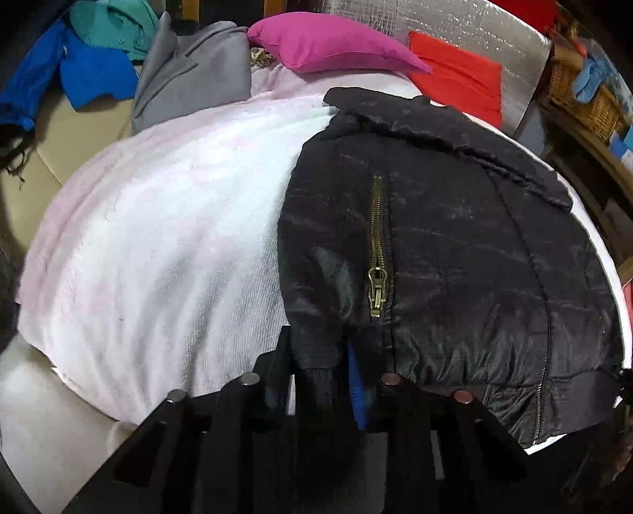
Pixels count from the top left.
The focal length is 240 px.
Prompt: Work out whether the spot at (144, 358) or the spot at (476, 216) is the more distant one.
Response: spot at (476, 216)

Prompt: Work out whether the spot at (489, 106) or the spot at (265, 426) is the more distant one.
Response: spot at (489, 106)

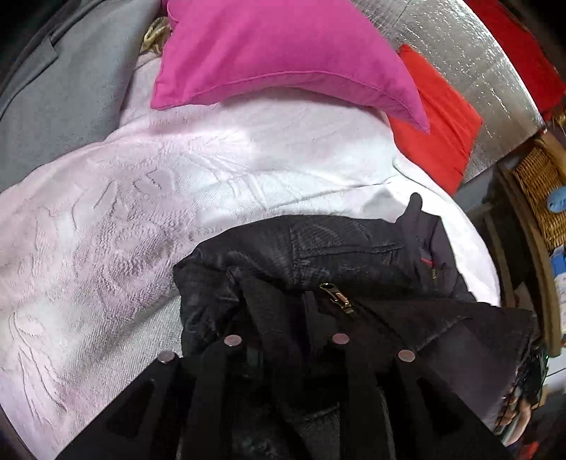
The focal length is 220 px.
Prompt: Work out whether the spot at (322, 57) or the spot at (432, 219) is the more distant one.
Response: spot at (432, 219)

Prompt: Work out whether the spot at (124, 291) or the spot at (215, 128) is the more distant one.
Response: spot at (215, 128)

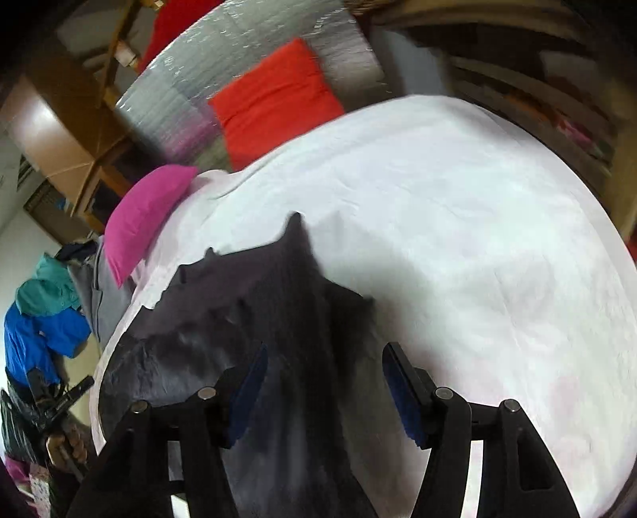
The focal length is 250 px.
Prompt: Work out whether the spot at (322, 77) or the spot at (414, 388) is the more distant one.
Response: spot at (322, 77)

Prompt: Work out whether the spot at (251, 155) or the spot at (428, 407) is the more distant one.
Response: spot at (251, 155)

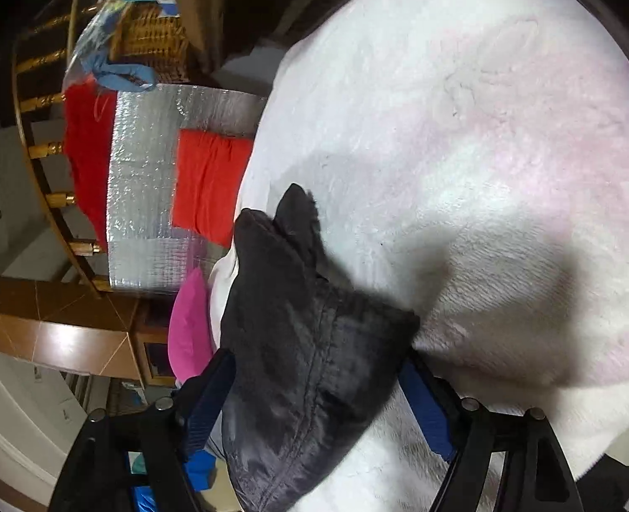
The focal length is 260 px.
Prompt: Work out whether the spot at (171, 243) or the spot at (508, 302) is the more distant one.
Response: spot at (171, 243)

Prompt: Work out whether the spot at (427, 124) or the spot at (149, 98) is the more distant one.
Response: spot at (149, 98)

